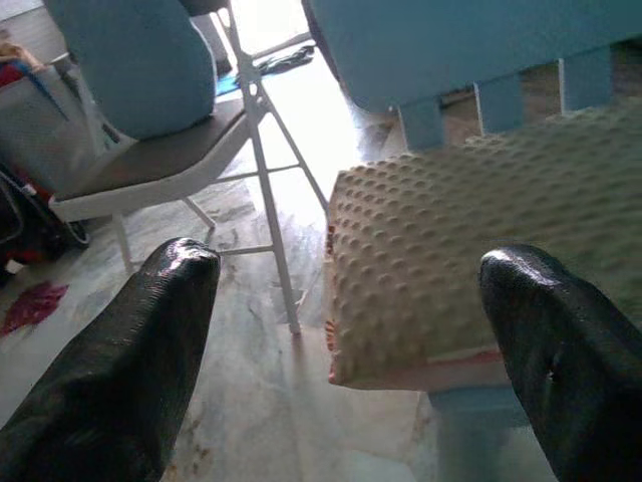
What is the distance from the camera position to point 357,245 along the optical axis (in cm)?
37.8

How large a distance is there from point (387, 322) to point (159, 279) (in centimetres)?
26.0

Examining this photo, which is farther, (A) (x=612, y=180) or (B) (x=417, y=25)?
(B) (x=417, y=25)

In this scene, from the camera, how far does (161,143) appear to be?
821 mm

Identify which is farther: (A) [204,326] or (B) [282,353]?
(B) [282,353]

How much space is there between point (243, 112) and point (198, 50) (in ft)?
0.462

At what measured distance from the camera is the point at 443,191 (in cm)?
38.9

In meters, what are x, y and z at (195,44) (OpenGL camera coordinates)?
(-0.246, 0.372, -0.781)

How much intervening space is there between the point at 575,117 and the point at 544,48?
8.0 cm

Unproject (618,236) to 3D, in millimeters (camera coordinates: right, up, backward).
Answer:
(213, 2, -295)

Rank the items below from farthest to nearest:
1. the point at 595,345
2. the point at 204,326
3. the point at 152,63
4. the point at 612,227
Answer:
the point at 152,63 → the point at 612,227 → the point at 204,326 → the point at 595,345

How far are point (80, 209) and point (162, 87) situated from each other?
0.916 ft

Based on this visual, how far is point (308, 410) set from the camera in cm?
73.0

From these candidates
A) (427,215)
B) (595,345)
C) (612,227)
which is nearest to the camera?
(595,345)

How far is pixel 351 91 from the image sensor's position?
1.526ft

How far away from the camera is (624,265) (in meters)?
0.283

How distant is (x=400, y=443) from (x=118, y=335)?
0.665 metres

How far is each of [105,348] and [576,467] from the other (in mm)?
77

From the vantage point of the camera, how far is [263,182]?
0.808 metres

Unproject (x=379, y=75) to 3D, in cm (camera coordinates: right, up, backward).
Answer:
(6.2, 18.1, -45.3)

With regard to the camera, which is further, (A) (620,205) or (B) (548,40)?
(B) (548,40)

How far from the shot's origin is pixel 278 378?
2.616ft

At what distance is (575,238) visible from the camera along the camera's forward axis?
30.5 cm
